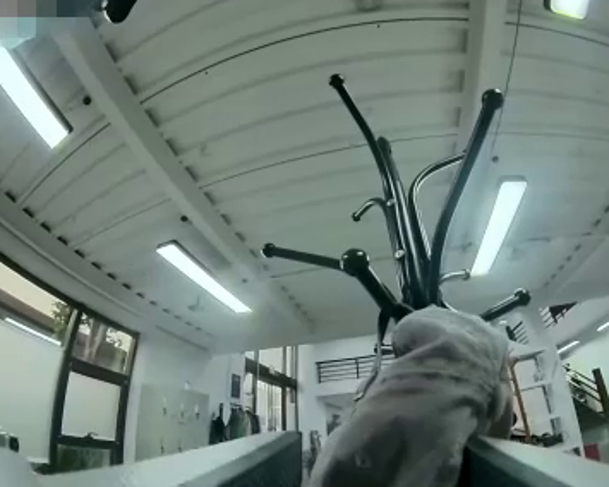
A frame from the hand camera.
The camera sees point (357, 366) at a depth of 562 cm.
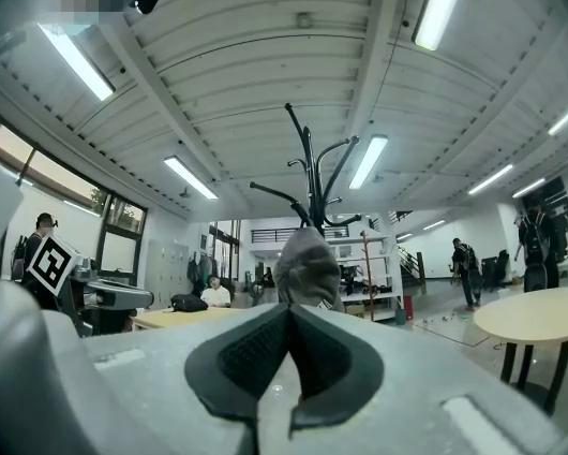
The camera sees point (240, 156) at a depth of 226 cm.
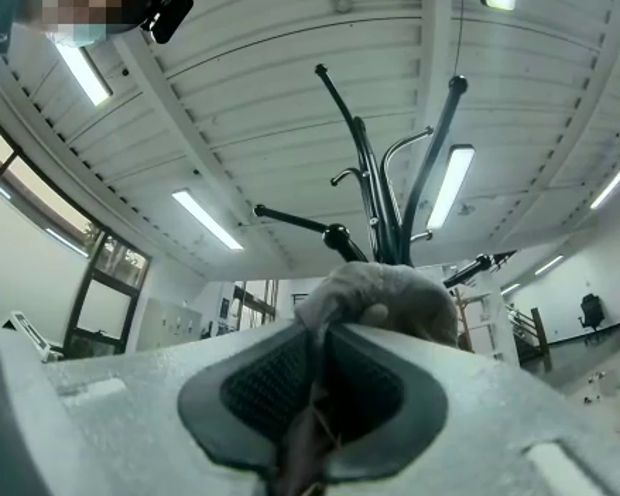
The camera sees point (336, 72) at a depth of 117 cm.
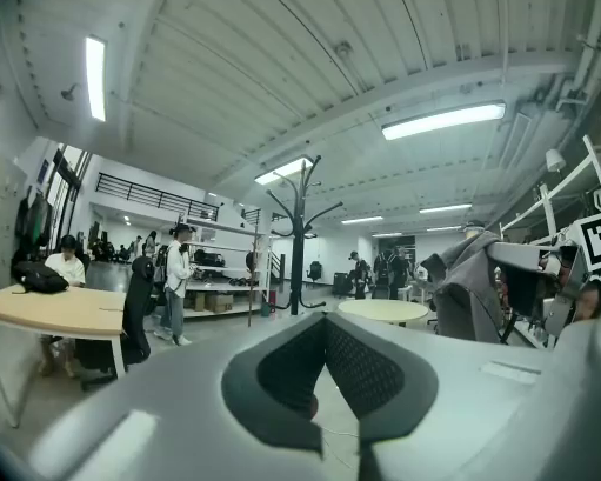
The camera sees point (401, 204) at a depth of 421 cm.
